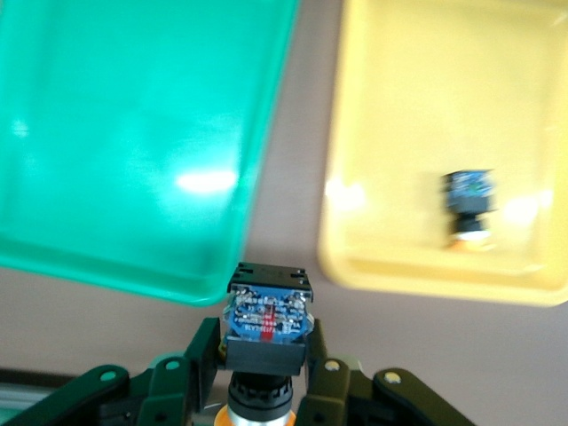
larger camera distance the orange-capped button at pixel (264, 328) or the green tray at pixel (116, 114):
green tray
larger camera distance the yellow tray at pixel (399, 106) or the spot at (205, 343):
yellow tray at pixel (399, 106)
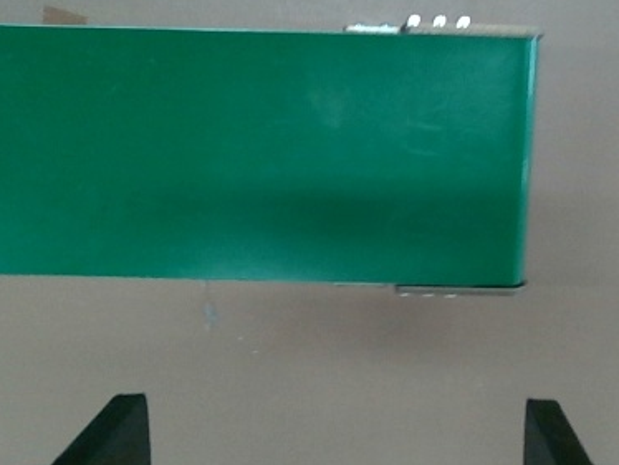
larger camera distance the spot at (209, 402) or the spot at (88, 5):
spot at (209, 402)
larger camera distance the spot at (19, 260) or the spot at (464, 48):
spot at (19, 260)
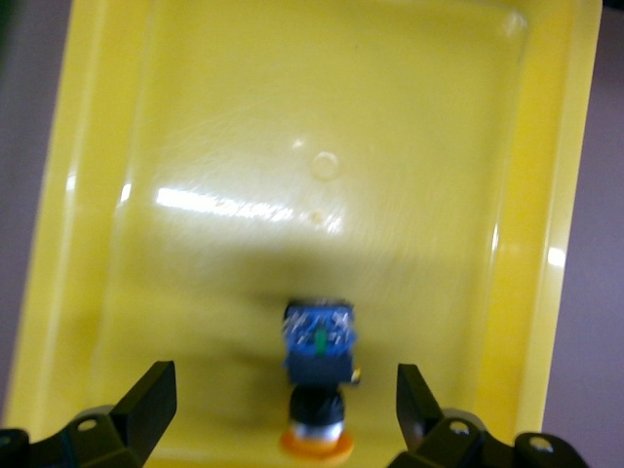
larger camera distance the spot at (304, 165) or the yellow-capped button at pixel (319, 364):
spot at (304, 165)
larger camera distance the spot at (37, 359) or the spot at (532, 250):
spot at (532, 250)
